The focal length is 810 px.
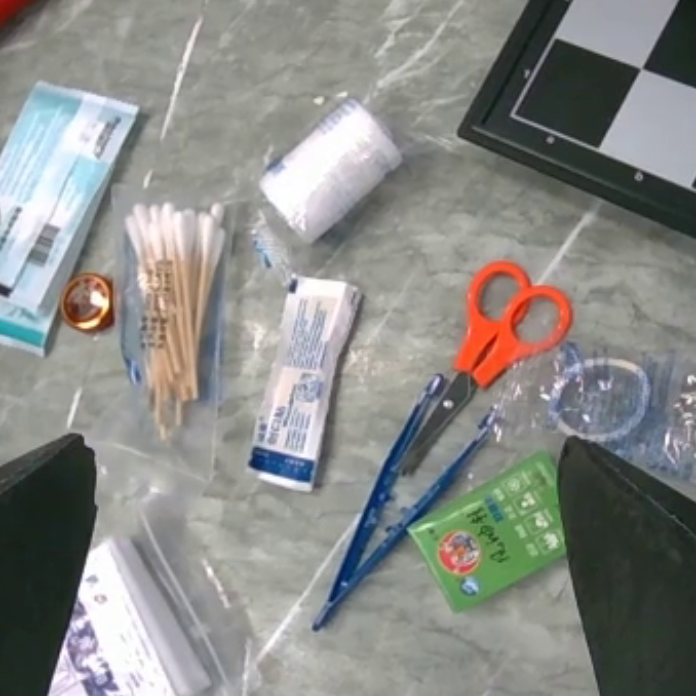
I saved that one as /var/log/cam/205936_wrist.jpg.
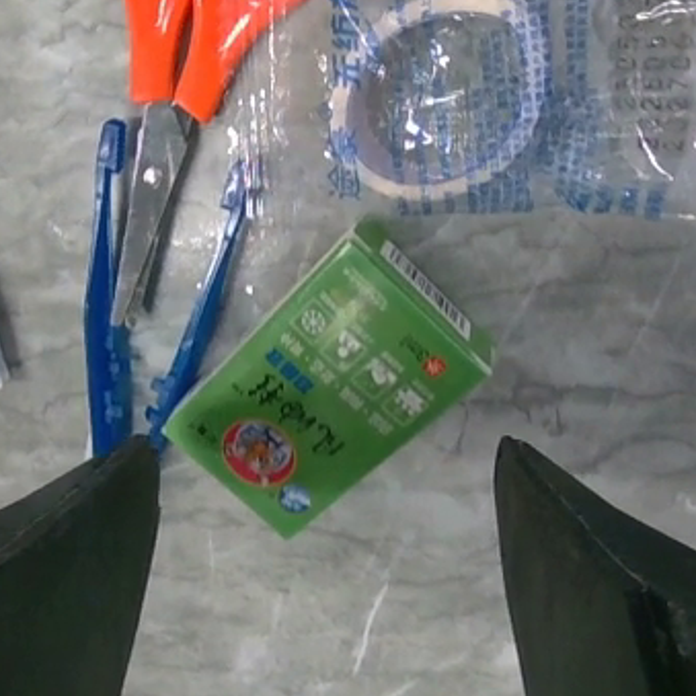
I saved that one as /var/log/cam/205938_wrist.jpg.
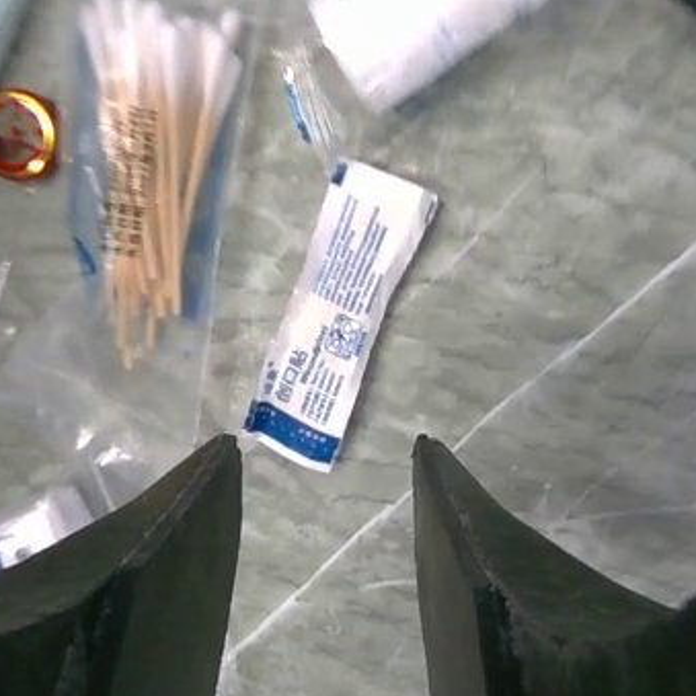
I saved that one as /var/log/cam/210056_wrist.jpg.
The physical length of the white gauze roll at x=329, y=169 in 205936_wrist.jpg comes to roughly five centimetres.
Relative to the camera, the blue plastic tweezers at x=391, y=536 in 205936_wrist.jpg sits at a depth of thirty-one centimetres.
